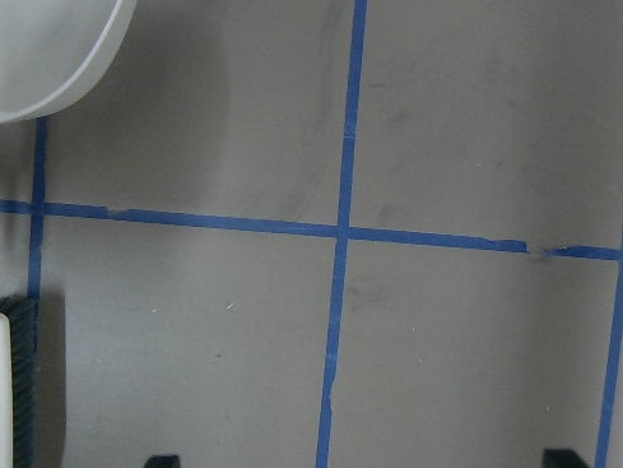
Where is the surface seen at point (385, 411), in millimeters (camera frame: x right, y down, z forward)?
(62, 149, 489)

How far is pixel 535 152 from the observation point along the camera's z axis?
481mm

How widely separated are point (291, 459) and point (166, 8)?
0.379 meters

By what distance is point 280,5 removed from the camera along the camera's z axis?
0.471 m

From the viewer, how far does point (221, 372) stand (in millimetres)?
485

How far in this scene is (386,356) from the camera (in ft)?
1.597

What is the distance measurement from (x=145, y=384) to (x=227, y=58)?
0.273 m

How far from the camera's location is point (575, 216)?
1.589ft

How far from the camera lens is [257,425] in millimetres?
487

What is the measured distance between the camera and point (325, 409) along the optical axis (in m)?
0.488

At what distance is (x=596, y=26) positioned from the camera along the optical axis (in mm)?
477

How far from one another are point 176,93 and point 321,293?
0.650 feet

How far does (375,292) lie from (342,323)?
0.037 metres

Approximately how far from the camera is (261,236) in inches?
18.89

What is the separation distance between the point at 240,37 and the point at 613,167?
1.057 feet

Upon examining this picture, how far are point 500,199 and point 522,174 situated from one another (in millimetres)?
28

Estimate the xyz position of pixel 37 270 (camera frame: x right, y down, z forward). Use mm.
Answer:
(-221, 30, 477)

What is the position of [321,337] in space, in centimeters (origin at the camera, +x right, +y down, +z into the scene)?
(0.8, 8.5, 48.5)
